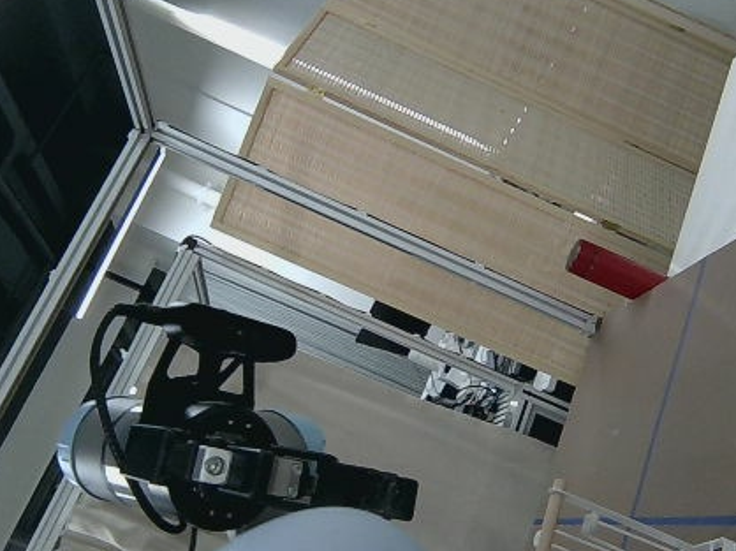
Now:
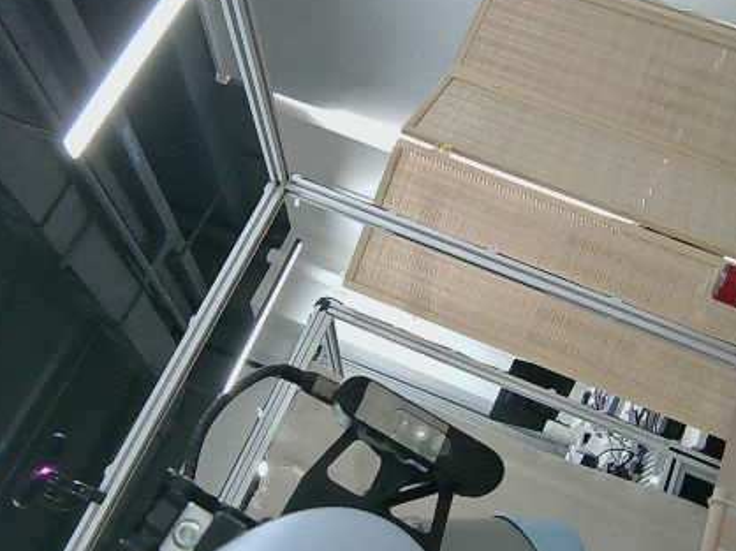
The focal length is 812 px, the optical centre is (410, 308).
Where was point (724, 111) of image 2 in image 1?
[590, 67]
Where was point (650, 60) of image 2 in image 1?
[524, 9]
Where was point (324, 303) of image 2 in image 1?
[191, 242]
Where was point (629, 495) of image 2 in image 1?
[484, 436]
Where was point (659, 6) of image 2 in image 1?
out of view
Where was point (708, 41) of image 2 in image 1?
out of view
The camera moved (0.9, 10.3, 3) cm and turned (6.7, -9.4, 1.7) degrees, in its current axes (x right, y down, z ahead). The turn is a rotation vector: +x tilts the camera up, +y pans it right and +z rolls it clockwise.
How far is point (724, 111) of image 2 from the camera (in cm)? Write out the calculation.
Match in image 1: (590, 67)
Lens distortion: small
Without the rotation = (590, 67) rotated by (-6.7, 9.4, -1.7) degrees = (723, 151)
Shift in y = 151 - 111 = 40 px
Pixels from centre = 151 - 308 = -157 px
Depth = (focal length * move down - pixels from centre * move ahead) / shift = (812 * 10.3 - (-157) * 3) / 40 = (8363.6 - (-471)) / 40 = 8834.6 / 40 = 220.9 cm
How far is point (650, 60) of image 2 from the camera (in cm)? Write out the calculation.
Match in image 1: (524, 9)
Lens distortion: small
Without the rotation = (524, 9) rotated by (-6.7, 9.4, -1.7) degrees = (650, 99)
Shift in y = 99 - 60 = 39 px
Pixels from centre = 99 - 308 = -209 px
Depth = (focal length * move down - pixels from centre * move ahead) / shift = (812 * 10.3 - (-209) * 3) / 39 = (8363.6 - (-627)) / 39 = 8990.6 / 39 = 230.5 cm
